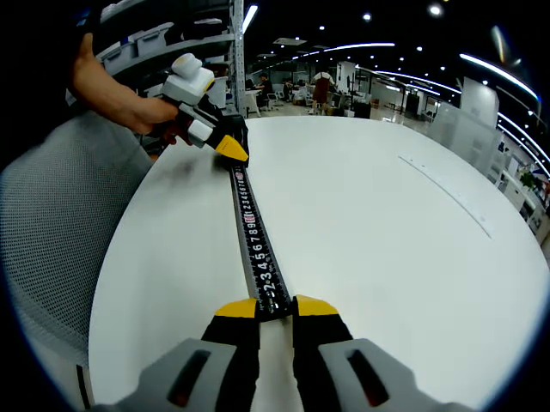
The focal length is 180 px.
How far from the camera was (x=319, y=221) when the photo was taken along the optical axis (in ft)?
0.648

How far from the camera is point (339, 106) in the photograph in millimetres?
3957

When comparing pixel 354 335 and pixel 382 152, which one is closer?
pixel 354 335

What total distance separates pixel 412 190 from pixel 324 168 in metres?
0.163

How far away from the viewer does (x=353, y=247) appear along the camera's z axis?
0.553 ft

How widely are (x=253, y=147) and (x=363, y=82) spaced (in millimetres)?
6287

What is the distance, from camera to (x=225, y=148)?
0.247m

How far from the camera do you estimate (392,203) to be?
22.2cm

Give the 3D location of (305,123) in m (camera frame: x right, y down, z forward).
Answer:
(0.091, -0.300, 0.555)

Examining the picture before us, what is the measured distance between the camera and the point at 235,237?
0.181 metres

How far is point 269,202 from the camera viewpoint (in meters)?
0.224

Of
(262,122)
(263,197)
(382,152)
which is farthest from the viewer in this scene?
(262,122)

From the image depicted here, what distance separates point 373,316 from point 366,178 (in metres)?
0.222

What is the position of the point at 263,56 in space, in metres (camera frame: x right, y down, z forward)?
(-0.498, -5.216, 4.386)

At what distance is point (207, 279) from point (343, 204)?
0.583 feet

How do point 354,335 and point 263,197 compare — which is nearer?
point 354,335

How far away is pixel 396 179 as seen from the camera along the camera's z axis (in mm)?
277
